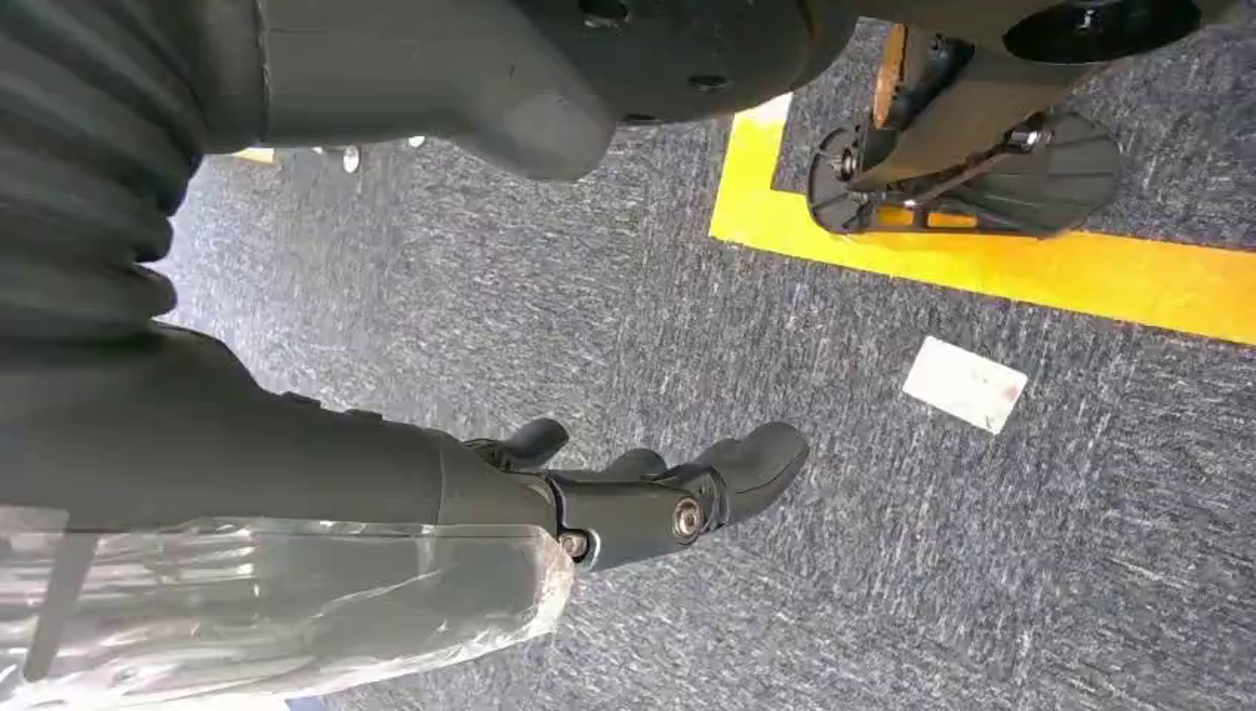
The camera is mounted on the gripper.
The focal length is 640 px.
the white slip at (964, 382) measured width:
0.053 metres
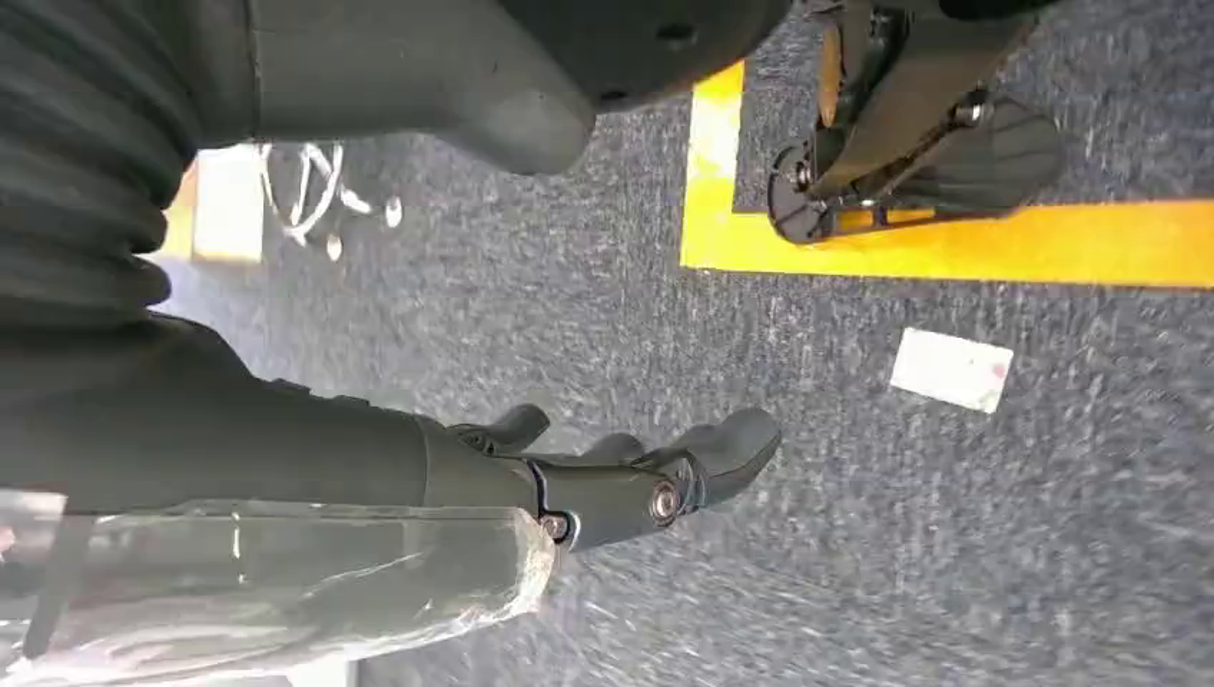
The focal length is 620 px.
the white card at (951, 369) measured width:
0.055 metres
